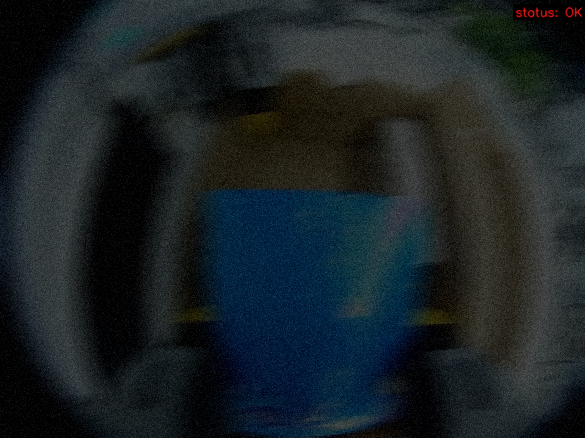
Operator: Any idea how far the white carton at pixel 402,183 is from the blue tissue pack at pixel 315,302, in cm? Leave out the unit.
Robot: 10
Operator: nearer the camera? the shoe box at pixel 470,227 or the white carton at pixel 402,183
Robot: shoe box
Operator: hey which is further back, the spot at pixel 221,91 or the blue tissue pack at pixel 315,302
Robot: spot at pixel 221,91
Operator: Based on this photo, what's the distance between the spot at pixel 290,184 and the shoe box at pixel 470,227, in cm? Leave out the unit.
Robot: 15
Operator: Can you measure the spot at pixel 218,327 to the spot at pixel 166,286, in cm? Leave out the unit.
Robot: 14
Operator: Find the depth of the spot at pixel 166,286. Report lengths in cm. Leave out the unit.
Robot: 15
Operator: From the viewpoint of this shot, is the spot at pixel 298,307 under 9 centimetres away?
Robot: yes
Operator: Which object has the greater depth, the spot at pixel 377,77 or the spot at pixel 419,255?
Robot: spot at pixel 377,77
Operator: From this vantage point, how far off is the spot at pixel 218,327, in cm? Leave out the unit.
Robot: 6
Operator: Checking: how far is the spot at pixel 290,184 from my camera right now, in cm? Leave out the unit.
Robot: 18
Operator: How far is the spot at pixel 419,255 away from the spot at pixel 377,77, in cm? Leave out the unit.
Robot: 13
